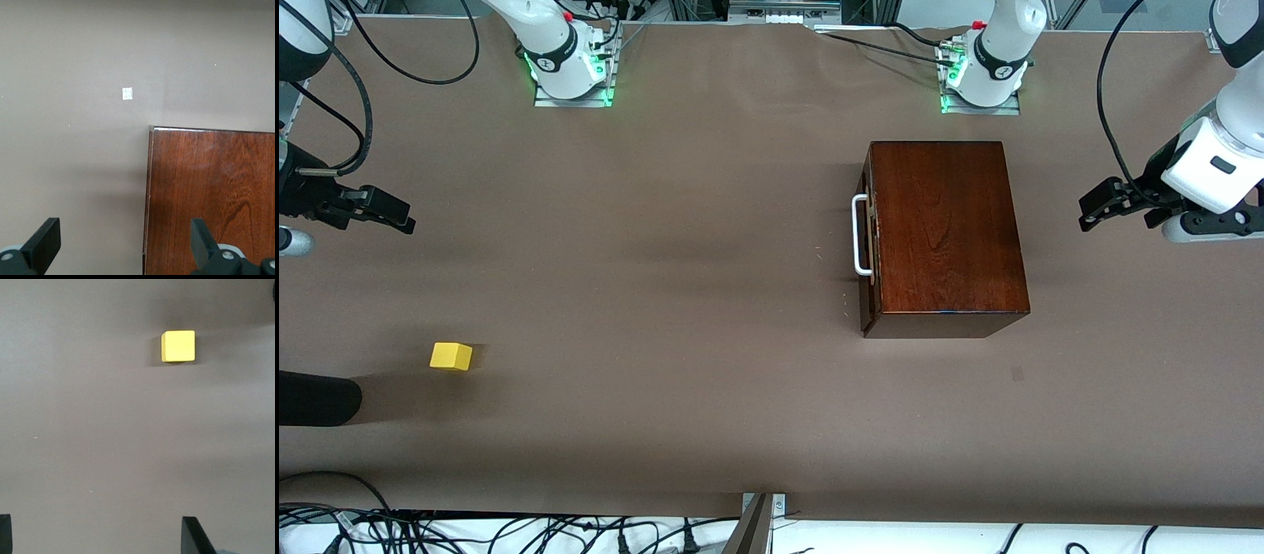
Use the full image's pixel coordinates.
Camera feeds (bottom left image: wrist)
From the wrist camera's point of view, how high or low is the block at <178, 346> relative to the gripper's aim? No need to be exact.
Up 0.14 m.

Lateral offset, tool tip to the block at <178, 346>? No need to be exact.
Right 0.11 m.

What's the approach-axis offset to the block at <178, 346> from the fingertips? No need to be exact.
0.34 m.

